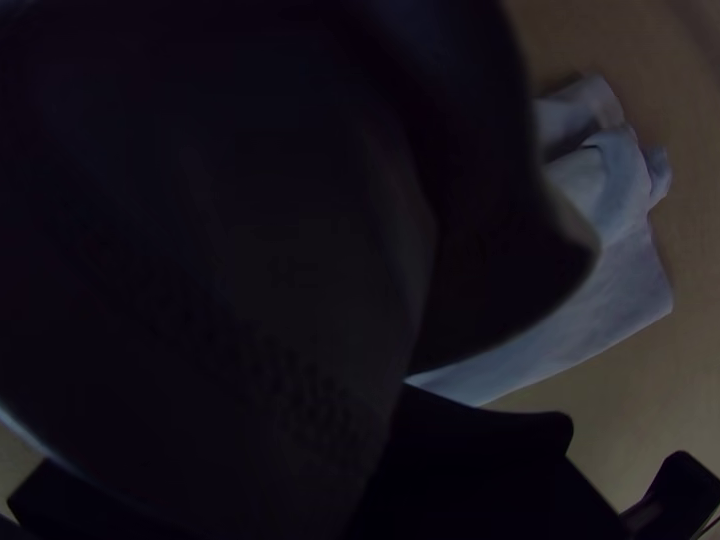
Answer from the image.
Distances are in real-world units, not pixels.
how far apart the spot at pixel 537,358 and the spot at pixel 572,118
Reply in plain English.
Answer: The segment joining the spot at pixel 537,358 and the spot at pixel 572,118 has a length of 17.2cm.
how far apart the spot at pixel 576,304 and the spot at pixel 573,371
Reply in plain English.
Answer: The segment joining the spot at pixel 576,304 and the spot at pixel 573,371 has a length of 5.0cm.
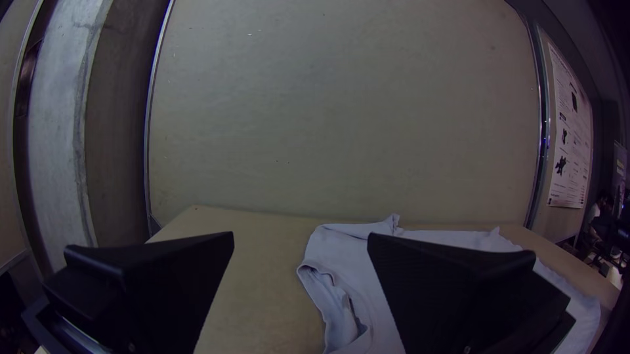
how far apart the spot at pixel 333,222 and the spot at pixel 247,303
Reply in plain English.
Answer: The segment joining the spot at pixel 333,222 and the spot at pixel 247,303 has a length of 35.4cm.
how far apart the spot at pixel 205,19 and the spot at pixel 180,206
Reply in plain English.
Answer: The segment joining the spot at pixel 205,19 and the spot at pixel 180,206 has a length of 54.2cm.
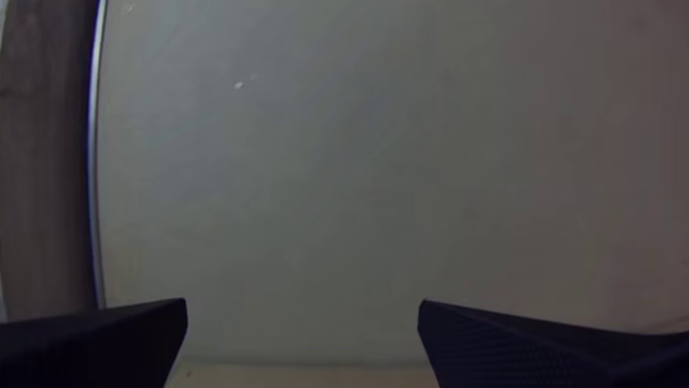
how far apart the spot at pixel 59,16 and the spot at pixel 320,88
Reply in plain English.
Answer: The segment joining the spot at pixel 59,16 and the spot at pixel 320,88 has a length of 49.7cm.
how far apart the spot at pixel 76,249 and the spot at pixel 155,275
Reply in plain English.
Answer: The segment joining the spot at pixel 76,249 and the spot at pixel 155,275 has a length of 17.0cm.
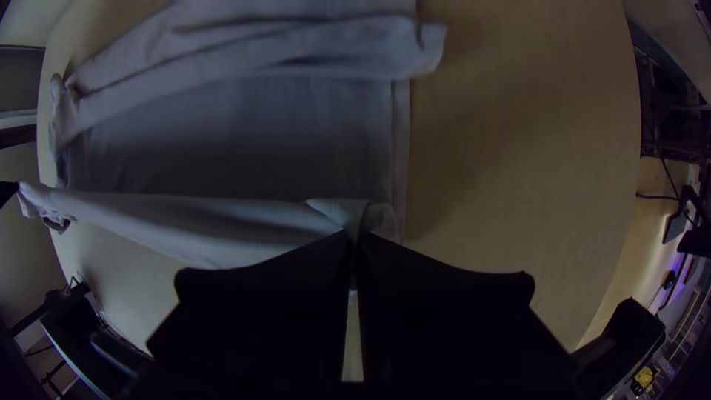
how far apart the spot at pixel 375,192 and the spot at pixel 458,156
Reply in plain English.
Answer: The segment joining the spot at pixel 375,192 and the spot at pixel 458,156 has a length of 6.5cm.
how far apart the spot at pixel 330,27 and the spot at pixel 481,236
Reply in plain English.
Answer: The segment joining the spot at pixel 330,27 and the spot at pixel 481,236 has a length of 18.9cm.
